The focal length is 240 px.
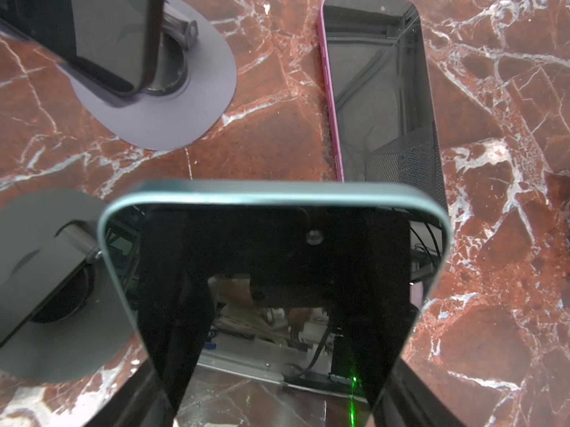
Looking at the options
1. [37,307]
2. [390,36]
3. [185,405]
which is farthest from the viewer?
[390,36]

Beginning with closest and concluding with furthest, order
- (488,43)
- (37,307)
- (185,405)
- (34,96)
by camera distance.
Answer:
1. (185,405)
2. (37,307)
3. (34,96)
4. (488,43)

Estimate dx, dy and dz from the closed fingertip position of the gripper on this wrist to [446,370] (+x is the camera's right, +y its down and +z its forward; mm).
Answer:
(107, 44, 63)

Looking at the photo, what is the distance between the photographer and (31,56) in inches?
4.67

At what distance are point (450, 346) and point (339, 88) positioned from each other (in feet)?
0.56

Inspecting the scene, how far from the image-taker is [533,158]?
191 millimetres

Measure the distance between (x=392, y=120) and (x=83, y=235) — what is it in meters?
0.18

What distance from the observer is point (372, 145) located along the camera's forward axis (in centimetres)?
15.2

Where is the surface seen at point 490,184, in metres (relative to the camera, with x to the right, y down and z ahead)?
(0.148, -0.020, 0.179)

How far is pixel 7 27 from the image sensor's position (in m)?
0.07

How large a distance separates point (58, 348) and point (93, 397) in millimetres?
28

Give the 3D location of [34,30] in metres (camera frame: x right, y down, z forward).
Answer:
(-0.078, -0.053, 0.071)

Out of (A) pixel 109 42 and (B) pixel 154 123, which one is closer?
(A) pixel 109 42

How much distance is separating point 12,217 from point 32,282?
40 millimetres

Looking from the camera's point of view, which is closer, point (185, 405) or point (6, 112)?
point (185, 405)

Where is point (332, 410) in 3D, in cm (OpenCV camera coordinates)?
(1.6, 6.3, 8.2)

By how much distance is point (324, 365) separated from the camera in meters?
0.07

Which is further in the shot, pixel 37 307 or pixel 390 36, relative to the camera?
pixel 390 36

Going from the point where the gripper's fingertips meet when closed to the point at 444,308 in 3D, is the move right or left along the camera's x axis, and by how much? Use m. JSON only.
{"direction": "right", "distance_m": 0.108}

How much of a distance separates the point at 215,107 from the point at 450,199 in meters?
0.17

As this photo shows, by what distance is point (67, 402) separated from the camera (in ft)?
0.36

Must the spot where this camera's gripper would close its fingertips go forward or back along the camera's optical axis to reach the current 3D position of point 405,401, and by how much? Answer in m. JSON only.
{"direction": "back", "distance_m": 0.036}

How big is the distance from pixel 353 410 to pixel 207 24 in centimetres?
18.4

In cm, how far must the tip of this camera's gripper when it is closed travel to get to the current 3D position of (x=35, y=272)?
10.7

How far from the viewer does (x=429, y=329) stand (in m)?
0.16

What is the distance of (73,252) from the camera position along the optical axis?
0.10 metres

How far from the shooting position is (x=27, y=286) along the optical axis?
0.10m
